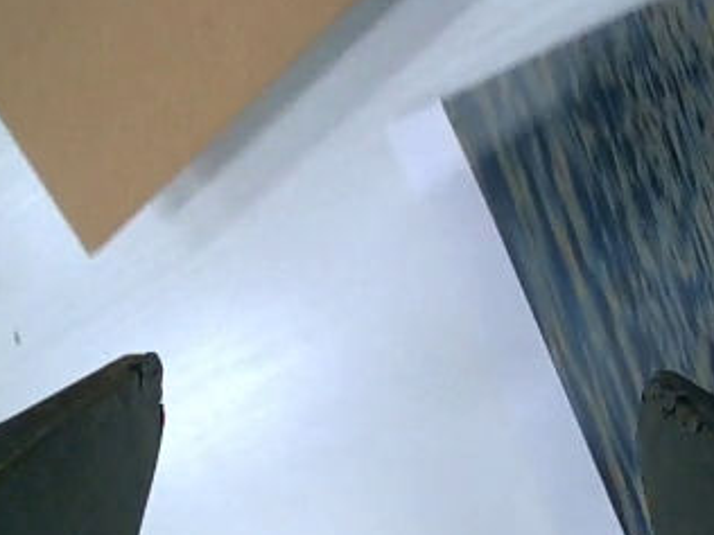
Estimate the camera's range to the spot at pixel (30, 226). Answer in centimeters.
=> 28.0 centimeters
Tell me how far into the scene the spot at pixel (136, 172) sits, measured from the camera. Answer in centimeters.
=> 21.6 centimeters
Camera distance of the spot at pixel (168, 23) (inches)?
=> 7.9 inches
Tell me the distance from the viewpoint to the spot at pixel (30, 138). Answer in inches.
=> 9.1 inches
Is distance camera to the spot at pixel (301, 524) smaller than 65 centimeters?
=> yes
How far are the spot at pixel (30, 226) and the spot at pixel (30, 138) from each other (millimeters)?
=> 56 millimeters
